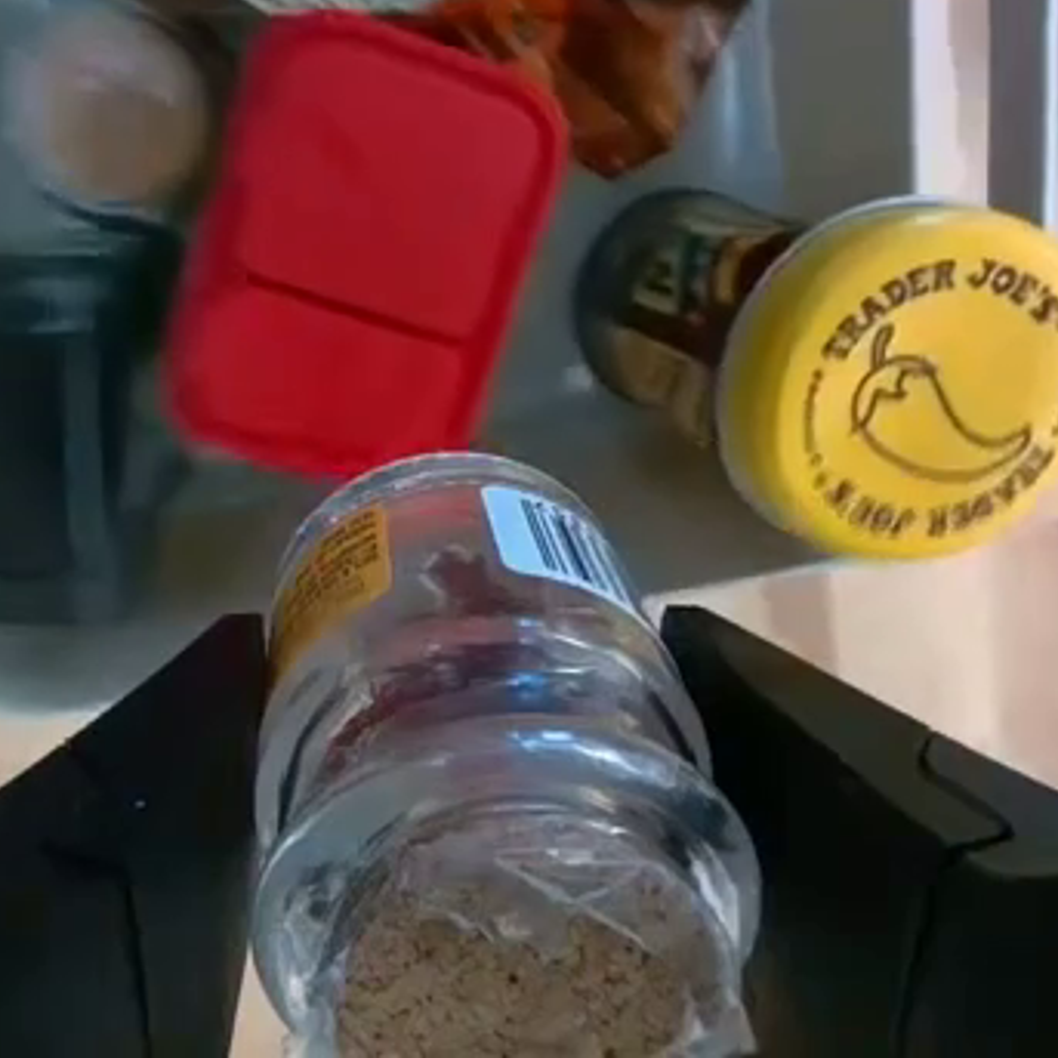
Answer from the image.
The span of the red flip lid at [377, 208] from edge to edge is 5 cm.
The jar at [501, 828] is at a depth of 6 cm.
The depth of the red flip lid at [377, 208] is 14 cm.
